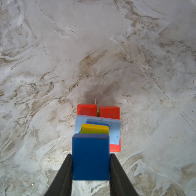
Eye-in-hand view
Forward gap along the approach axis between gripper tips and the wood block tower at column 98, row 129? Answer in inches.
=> 1.3
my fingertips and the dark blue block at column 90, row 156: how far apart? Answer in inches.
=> 0.4
